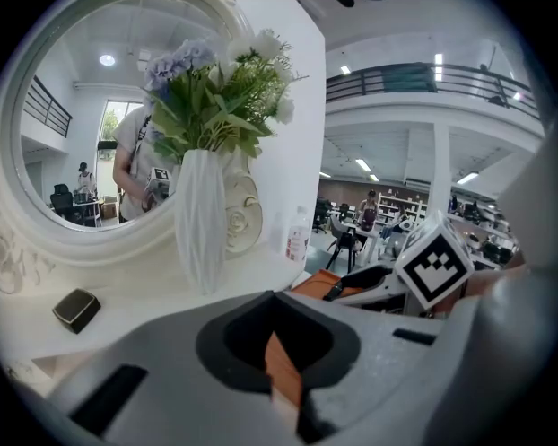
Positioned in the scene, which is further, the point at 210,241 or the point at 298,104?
the point at 298,104

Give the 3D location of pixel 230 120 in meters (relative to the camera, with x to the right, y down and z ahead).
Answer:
(-0.048, -0.103, 0.112)

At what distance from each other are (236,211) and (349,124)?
2741 millimetres

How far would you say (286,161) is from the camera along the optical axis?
41.1cm

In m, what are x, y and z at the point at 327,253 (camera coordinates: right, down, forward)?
(1.033, 0.643, 2.744)

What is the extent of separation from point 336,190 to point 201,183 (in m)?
5.07

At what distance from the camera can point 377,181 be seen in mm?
4017

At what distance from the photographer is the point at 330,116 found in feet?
6.94

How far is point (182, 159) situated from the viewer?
9.06 inches

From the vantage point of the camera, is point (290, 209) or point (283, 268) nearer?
point (283, 268)

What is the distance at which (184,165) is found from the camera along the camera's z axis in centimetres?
14.1

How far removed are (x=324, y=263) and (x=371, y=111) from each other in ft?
8.99

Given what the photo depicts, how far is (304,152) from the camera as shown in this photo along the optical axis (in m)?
0.47

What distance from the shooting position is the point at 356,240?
178.0 centimetres

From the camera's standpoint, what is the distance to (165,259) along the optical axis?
0.19m

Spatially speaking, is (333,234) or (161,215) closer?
(161,215)

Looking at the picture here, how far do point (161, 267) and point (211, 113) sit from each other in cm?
25.4
